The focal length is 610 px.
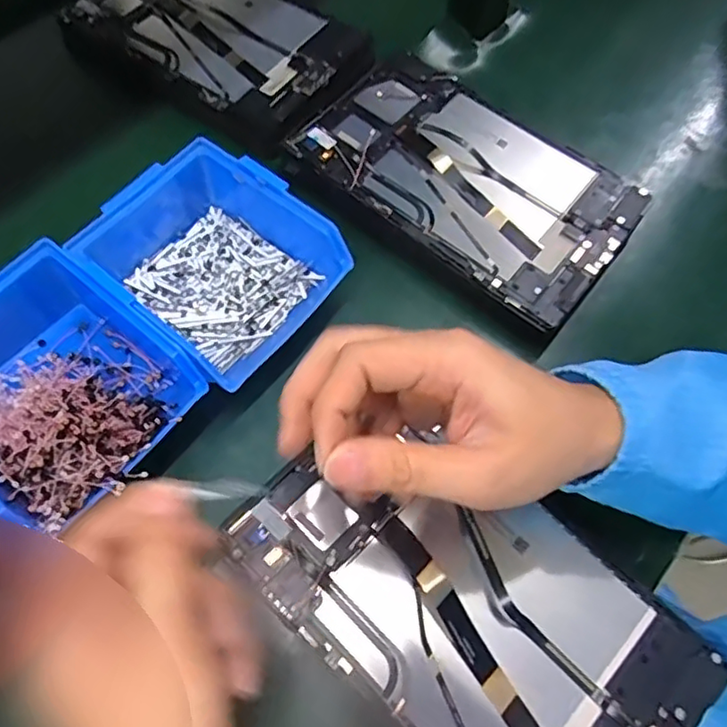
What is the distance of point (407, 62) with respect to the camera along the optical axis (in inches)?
19.57

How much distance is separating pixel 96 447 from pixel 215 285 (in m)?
0.141

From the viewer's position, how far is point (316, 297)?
0.419 metres

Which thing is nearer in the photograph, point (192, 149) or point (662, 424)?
point (662, 424)

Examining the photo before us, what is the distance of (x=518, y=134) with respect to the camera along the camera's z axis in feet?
1.569

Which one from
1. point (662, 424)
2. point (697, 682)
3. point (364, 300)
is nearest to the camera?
point (662, 424)

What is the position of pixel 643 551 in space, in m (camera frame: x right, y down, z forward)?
(0.168, 0.113, 0.367)

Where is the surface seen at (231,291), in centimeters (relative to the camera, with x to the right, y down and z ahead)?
(-9.3, -5.1, 42.5)

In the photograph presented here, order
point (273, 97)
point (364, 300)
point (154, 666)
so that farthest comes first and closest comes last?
1. point (273, 97)
2. point (364, 300)
3. point (154, 666)

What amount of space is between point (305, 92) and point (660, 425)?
0.379 meters

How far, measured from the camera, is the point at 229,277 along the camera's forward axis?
0.428 metres

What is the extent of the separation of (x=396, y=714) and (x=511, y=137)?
406 millimetres

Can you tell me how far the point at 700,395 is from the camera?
29.6 centimetres

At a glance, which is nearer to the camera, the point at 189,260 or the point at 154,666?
the point at 154,666

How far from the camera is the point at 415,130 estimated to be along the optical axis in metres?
0.470

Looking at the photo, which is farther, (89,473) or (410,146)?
(410,146)

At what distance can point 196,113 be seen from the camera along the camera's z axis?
51.1cm

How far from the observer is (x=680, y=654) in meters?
0.323

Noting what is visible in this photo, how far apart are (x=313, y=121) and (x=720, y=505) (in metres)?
0.376

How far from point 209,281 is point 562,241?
253 millimetres

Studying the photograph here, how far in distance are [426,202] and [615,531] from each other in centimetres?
25.5

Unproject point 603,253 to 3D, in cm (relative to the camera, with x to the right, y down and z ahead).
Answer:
(16.9, -7.8, 42.8)

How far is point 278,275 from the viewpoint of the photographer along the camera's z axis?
1.406ft
